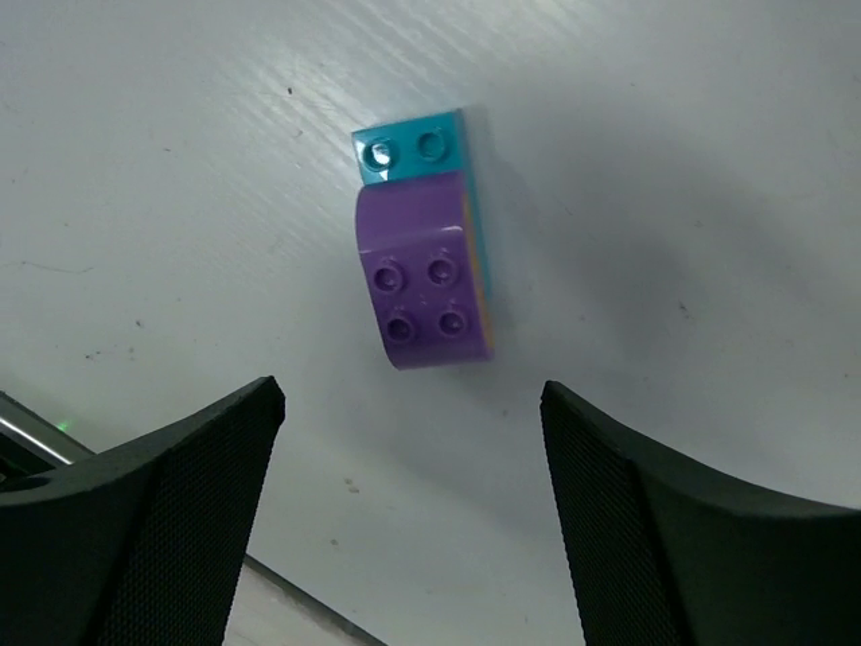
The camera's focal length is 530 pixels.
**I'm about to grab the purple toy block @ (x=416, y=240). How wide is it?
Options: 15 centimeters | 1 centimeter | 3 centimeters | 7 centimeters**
3 centimeters

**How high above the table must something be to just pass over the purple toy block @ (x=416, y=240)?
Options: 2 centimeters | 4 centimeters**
4 centimeters

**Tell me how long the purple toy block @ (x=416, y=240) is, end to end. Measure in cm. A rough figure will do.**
6 centimeters

